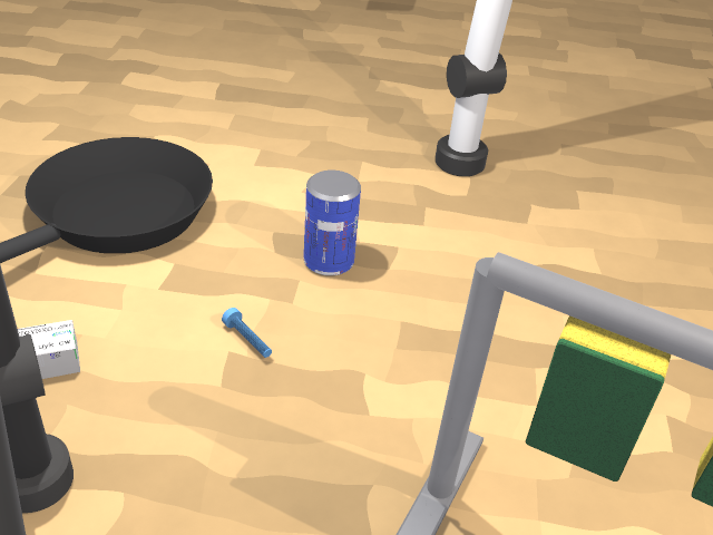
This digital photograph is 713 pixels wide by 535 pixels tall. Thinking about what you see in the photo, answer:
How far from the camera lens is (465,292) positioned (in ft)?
3.23

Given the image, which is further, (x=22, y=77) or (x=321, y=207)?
(x=22, y=77)

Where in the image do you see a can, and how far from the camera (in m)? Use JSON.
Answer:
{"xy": [331, 222], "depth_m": 0.930}

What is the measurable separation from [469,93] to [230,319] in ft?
1.60

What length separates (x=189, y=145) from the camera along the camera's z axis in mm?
1208

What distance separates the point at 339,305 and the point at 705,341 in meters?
0.51

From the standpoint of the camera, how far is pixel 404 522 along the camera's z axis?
2.323 ft

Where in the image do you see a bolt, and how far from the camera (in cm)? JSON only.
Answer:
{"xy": [236, 322], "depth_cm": 88.8}

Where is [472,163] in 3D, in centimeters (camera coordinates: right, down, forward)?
(17.7, -15.9, 117.9)

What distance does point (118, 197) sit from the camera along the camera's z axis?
107.9cm

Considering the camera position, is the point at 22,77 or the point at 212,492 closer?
the point at 212,492

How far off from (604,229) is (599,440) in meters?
0.61

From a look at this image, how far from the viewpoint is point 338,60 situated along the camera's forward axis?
4.875 ft

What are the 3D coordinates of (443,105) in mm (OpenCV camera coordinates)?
(155, -288, 1376)

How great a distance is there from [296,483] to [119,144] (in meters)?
0.61

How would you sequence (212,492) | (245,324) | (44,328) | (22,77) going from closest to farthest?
(212,492) < (44,328) < (245,324) < (22,77)

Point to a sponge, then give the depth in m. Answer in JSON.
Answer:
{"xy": [596, 398], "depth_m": 0.540}

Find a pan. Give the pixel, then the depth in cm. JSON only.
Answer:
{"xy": [114, 196], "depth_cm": 108.1}

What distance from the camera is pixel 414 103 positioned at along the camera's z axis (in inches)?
54.11

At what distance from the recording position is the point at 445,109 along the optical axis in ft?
4.47

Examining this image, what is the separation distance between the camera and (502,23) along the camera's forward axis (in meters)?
1.05
